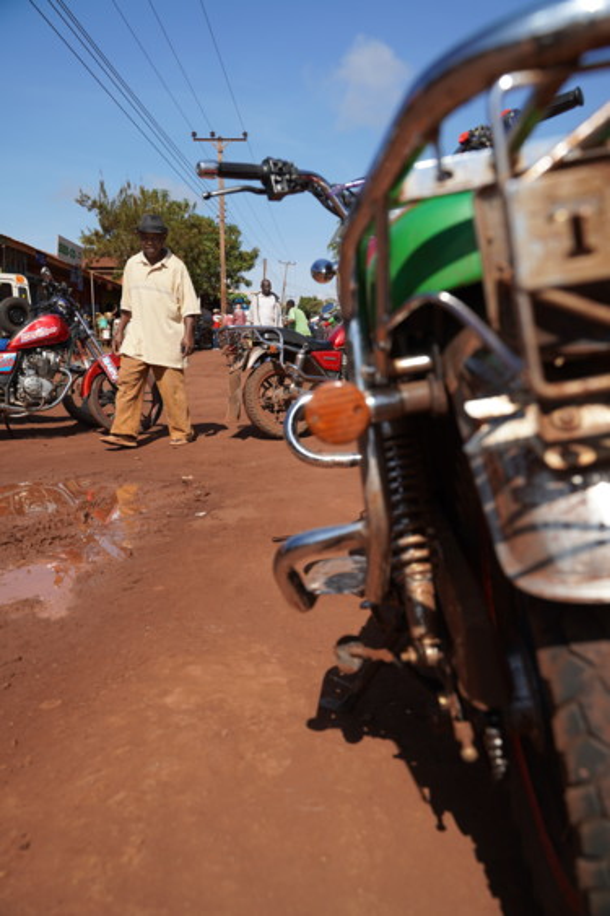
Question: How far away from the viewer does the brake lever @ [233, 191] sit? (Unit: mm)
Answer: About 1668 mm.

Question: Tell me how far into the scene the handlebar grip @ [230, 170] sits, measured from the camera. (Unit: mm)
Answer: Roughly 1612 mm from the viewpoint.

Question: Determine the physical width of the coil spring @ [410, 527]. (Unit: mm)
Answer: I'd put it at 48 mm.

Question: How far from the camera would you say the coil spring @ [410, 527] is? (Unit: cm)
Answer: Looks like 121.6 cm.

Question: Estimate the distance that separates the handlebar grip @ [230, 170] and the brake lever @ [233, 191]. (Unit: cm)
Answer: I get 5.9 cm.

